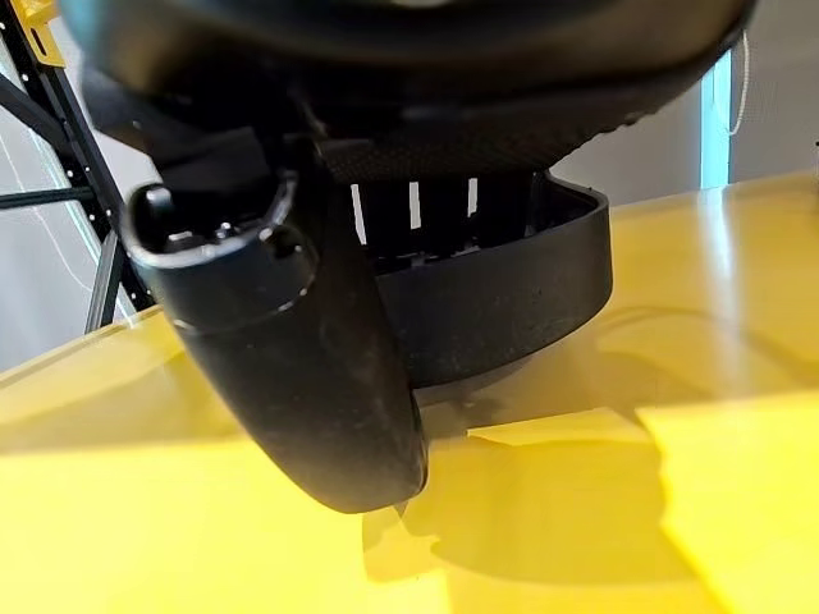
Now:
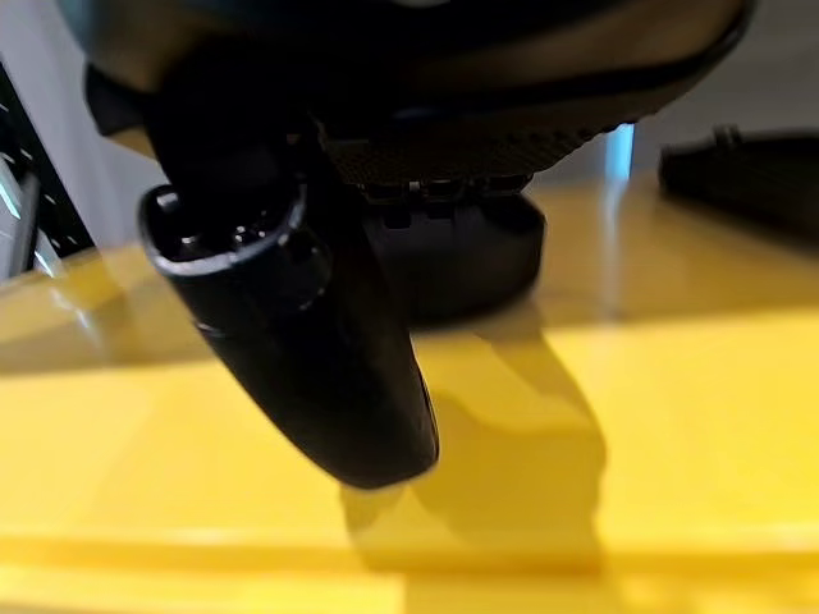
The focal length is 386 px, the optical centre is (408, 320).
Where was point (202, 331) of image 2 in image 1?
on the gripper
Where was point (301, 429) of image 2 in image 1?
on the gripper
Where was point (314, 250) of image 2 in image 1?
on the gripper
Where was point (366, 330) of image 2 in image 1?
on the gripper
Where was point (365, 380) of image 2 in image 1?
on the gripper
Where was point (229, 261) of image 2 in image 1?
moved
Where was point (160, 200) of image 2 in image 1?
on the gripper
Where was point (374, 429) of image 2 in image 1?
on the gripper
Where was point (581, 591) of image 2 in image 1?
out of view
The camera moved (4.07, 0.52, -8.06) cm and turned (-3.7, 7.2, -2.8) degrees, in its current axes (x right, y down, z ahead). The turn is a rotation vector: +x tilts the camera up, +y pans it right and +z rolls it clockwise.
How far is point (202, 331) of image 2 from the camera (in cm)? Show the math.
Match in image 1: it moves with the camera, so can't triangulate
Estimated depth ≈ 6.7 cm
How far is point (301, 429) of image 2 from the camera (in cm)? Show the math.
Match in image 1: it moves with the camera, so can't triangulate
Estimated depth ≈ 8.1 cm
